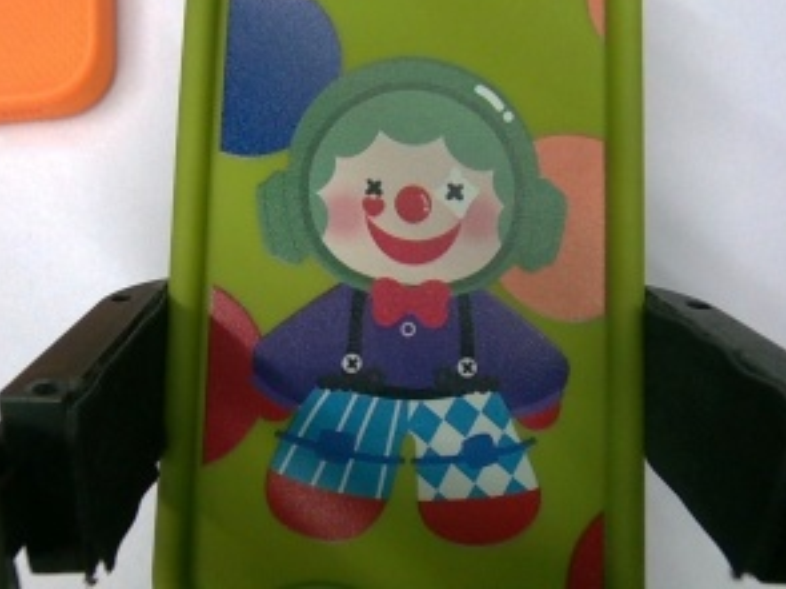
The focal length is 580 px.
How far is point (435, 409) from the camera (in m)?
0.08
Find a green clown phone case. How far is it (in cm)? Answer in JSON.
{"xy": [406, 286], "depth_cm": 7.9}
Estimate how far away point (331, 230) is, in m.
0.08
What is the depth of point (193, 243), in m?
0.08
